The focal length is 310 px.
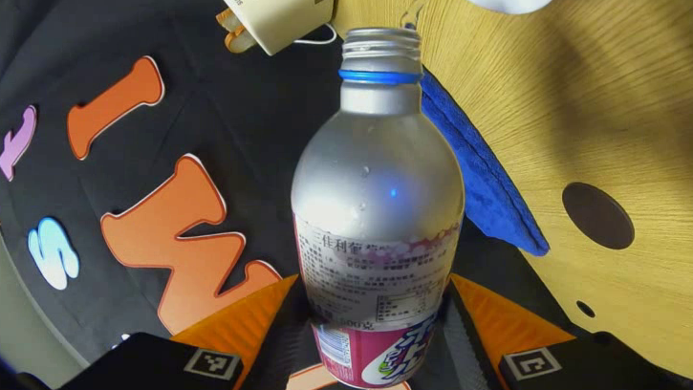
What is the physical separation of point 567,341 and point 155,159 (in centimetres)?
63.5

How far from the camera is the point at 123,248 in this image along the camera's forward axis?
48.7 cm

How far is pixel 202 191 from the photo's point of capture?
0.497m

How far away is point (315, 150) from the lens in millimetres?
98

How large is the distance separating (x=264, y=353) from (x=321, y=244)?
5.0 cm

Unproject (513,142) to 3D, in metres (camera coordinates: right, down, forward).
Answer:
(0.165, -0.055, 0.266)

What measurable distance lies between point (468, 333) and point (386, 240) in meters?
0.053

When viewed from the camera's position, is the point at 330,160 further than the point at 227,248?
No

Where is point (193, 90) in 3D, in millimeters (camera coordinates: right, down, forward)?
(-302, -218, 508)

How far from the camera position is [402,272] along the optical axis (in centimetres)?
9.5

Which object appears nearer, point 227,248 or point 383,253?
point 383,253

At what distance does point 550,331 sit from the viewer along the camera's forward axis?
0.274 feet

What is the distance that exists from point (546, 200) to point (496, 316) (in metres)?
0.243

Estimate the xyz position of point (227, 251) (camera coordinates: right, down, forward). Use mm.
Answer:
(-204, 115, 490)

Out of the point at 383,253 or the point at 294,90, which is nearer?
the point at 383,253

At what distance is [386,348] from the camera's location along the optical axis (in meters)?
0.115

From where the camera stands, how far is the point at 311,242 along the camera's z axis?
0.101 metres

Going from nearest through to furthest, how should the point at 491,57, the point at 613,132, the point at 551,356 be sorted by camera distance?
the point at 551,356 → the point at 613,132 → the point at 491,57

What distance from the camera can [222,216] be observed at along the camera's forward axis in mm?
496

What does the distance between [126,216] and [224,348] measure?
565mm

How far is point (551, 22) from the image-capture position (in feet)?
0.395

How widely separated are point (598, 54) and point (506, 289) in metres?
0.491

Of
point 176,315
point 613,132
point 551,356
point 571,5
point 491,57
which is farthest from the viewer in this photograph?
point 176,315
